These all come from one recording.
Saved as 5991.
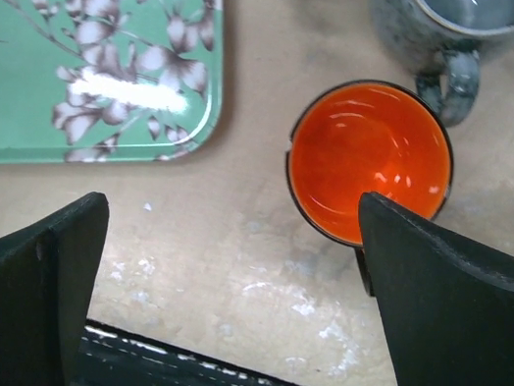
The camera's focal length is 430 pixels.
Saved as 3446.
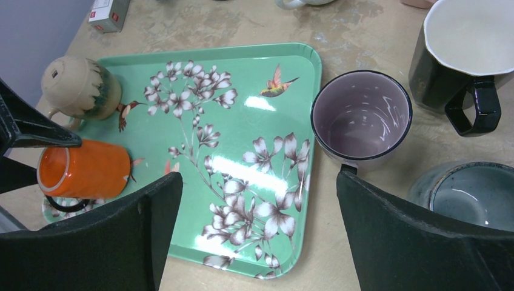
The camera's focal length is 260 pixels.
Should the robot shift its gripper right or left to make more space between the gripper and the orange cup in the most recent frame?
right
